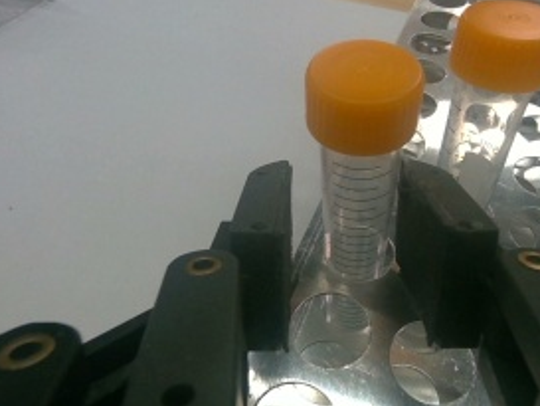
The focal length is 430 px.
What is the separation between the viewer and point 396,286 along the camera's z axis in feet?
0.337

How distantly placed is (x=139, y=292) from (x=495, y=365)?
0.156 metres

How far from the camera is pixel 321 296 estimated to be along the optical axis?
0.106m

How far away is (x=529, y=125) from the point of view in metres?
0.142

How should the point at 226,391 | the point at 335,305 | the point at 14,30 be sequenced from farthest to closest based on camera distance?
1. the point at 14,30
2. the point at 335,305
3. the point at 226,391

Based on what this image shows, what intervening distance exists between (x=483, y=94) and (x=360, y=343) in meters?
0.061

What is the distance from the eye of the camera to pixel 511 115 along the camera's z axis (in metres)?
0.088

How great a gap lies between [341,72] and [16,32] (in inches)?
13.88

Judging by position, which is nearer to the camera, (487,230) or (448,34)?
(487,230)

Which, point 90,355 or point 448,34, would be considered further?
point 448,34

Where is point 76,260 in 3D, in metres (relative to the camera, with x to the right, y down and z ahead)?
(-0.087, 0.026, 0.205)

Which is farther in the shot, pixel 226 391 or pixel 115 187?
pixel 115 187

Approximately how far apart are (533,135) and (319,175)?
0.113m

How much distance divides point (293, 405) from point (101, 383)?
0.040 m

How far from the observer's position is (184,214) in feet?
0.722

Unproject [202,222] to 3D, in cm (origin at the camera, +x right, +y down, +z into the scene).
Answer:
(-3.2, 1.0, 21.6)

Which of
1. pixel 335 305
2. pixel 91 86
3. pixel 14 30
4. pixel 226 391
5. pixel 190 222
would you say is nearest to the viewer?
pixel 226 391

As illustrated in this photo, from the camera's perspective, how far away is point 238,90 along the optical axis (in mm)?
287

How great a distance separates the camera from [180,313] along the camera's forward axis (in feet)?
0.209

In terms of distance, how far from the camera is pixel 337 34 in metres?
0.329

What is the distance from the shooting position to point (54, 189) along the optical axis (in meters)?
0.235

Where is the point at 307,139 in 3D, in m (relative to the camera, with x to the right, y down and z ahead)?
(0.023, -0.037, 0.252)

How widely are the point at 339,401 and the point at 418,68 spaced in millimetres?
68
